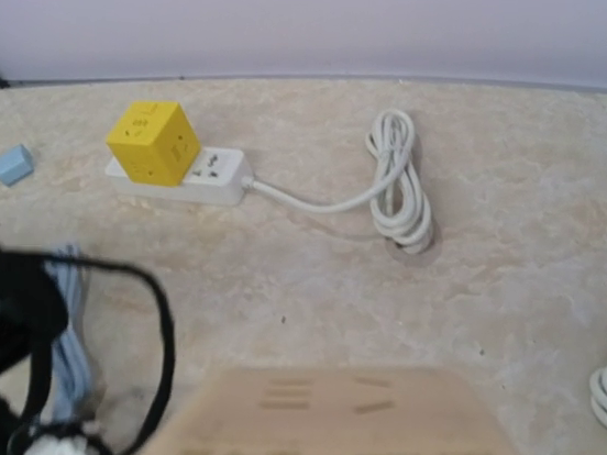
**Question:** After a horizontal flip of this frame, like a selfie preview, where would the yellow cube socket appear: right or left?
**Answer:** right

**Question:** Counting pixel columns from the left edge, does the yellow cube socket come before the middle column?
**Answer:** yes

